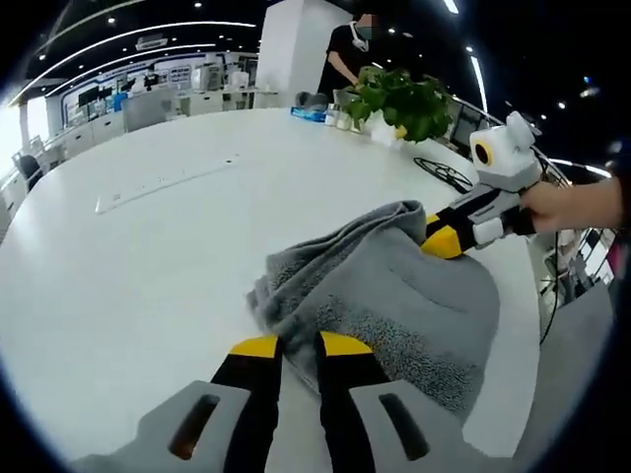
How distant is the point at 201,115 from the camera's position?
642 millimetres

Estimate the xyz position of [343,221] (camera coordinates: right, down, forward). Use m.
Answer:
(0.041, -0.023, 0.244)

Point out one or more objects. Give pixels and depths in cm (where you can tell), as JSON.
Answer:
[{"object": "potted green plant", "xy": [399, 99], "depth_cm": 45.4}, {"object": "thin white strip", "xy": [163, 182], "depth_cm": 25.0}, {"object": "grey towel", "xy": [394, 296], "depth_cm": 13.4}, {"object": "person", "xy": [345, 59]}, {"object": "white table", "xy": [148, 266], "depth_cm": 14.8}, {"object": "black cable", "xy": [444, 172]}]

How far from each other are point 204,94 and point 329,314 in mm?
2635

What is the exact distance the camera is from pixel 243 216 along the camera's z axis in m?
0.221

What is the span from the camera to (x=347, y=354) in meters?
0.084

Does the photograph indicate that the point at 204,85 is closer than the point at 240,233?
No

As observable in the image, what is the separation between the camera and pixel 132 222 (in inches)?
7.18

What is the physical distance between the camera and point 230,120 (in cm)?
58.1

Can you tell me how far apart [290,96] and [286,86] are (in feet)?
0.553

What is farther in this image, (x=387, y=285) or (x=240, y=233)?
(x=240, y=233)

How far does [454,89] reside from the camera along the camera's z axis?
3.424 metres

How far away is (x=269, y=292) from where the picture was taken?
138 mm

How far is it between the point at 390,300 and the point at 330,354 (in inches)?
2.61

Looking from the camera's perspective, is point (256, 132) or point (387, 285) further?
point (256, 132)

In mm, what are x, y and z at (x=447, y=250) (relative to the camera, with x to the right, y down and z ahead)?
(136, 10, 173)

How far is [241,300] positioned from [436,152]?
3.744 ft

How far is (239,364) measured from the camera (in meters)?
0.074
